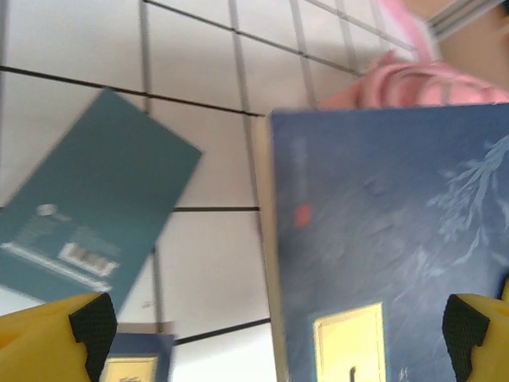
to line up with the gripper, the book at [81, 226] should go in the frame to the right.
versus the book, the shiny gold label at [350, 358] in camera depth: closer
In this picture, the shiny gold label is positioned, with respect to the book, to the right.
